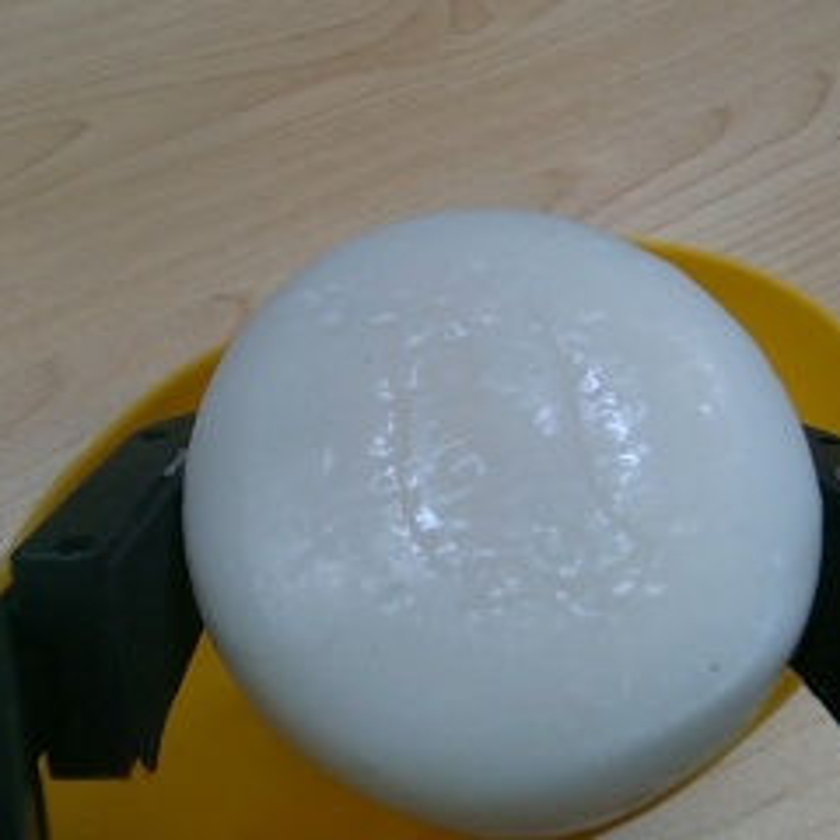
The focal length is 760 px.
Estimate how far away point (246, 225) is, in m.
0.18
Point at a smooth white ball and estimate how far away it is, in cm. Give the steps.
Location: (502, 498)
Edges: (287, 735), (715, 306)
Apparent size = sqrt((715 - 287)**2 + (735 - 306)**2) = 606 px
Actual size ~ 5.4 cm
Distance from the camera = focal length * actual size / apparent size = 760 * 5.4 / 606 = 6.8 cm
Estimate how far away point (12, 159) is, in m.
0.18
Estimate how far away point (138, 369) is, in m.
0.16
